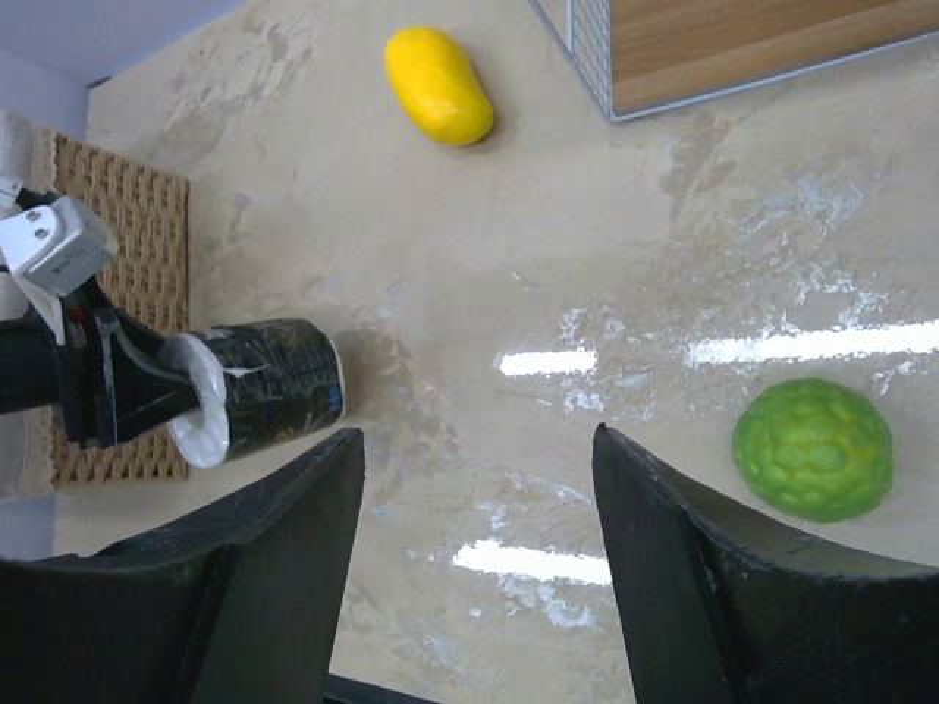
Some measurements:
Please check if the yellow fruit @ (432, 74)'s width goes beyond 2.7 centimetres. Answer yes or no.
yes
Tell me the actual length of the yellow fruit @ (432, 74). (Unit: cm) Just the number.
10.5
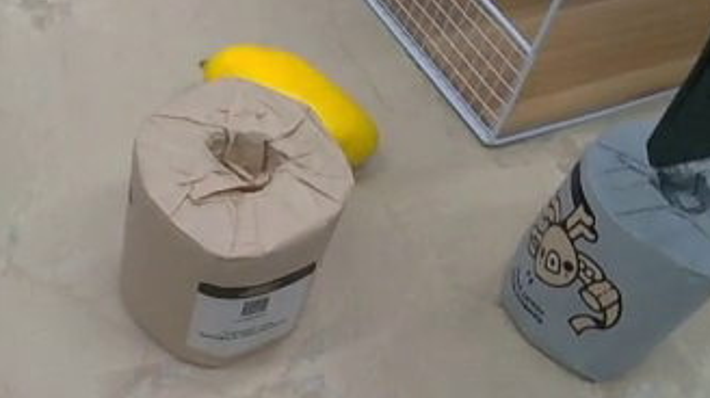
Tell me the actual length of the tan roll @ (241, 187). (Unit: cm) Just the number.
14.6
